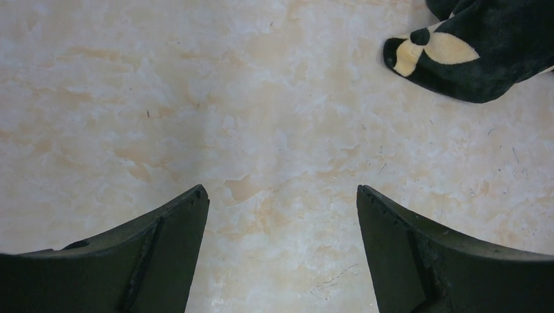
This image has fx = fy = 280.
point (194, 242) or point (432, 266) nearer to camera
=> point (432, 266)
Which is the far one, point (95, 199) or point (187, 235)?
=> point (95, 199)
Distance, point (187, 235) to point (278, 90)? (Unit: centimeters)
=> 26.3 cm
